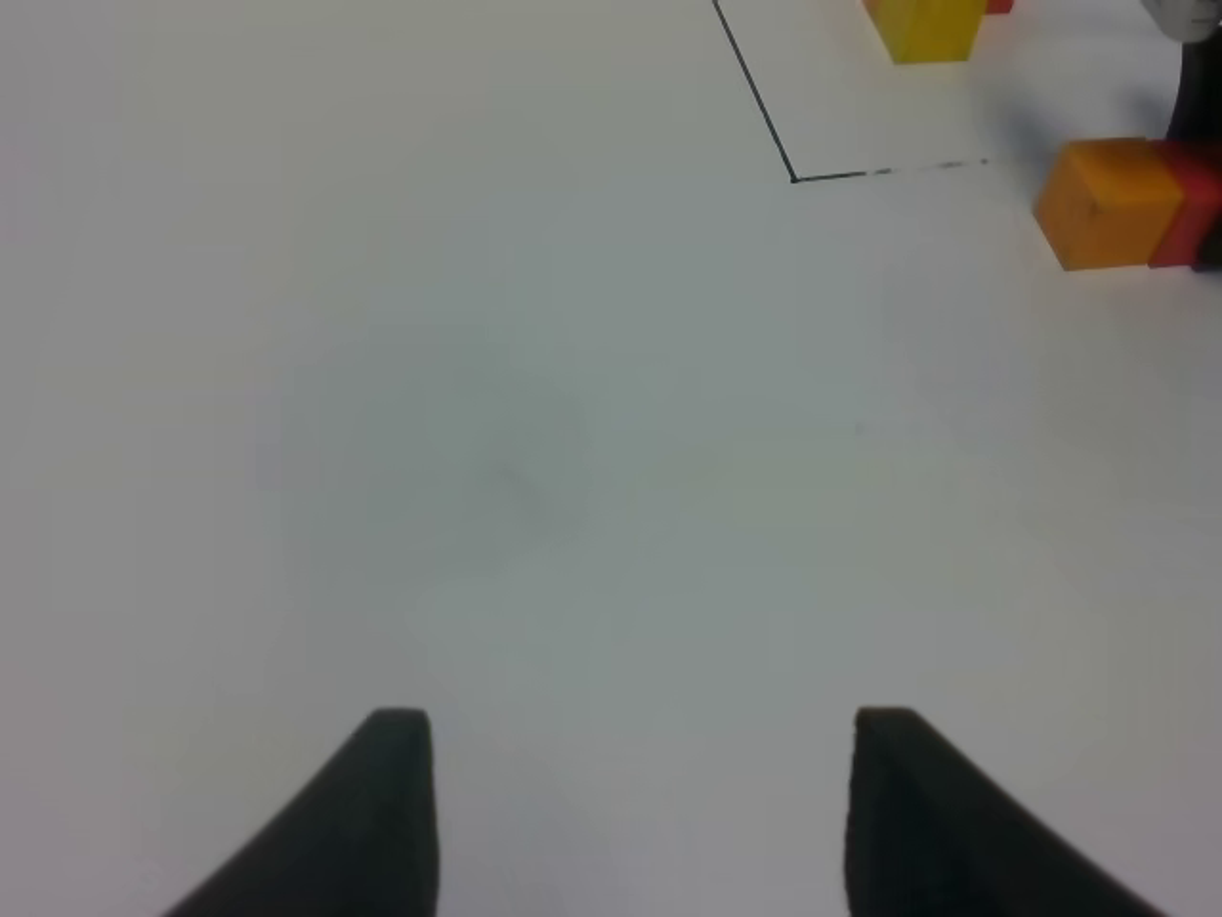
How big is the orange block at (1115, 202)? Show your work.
Actual size ≈ 6.2 cm
Edge pixels: (1035, 209), (1181, 197)
Apparent size = √((1181 - 1035)² + (209 - 197)²) = 146 px
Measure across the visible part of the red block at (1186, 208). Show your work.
Actual size ≈ 5.2 cm
Edge pixels: (1184, 264), (1190, 144)
Apparent size = √((1190 - 1184)² + (264 - 144)²) = 120 px
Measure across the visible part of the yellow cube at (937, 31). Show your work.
Actual size ≈ 5.0 cm
Edge pixels: (879, 31), (976, 31)
Apparent size = 976 - 879 = 97 px
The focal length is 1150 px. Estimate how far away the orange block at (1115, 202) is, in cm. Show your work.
Depth = focal length · actual size / apparent size = 1150 · 6.2 / 146 = 48.8 cm
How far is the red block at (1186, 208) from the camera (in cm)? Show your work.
Depth = focal length · actual size / apparent size = 1150 · 5.2 / 120 = 49.8 cm
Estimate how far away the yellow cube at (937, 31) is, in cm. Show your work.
Depth = focal length · actual size / apparent size = 1150 · 5.0 / 97 = 59.3 cm
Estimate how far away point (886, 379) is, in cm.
47.7
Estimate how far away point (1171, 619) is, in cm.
41.3
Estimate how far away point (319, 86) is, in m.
0.573
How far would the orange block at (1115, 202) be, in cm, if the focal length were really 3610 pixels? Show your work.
Depth = focal length · actual size / apparent size = 3610 · 6.2 / 146 = 153.3 cm
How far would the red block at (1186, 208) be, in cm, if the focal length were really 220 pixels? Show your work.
Depth = focal length · actual size / apparent size = 220 · 5.2 / 120 = 9.5 cm
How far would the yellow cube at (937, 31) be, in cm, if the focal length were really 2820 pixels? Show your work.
Depth = focal length · actual size / apparent size = 2820 · 5.0 / 97 = 145.4 cm
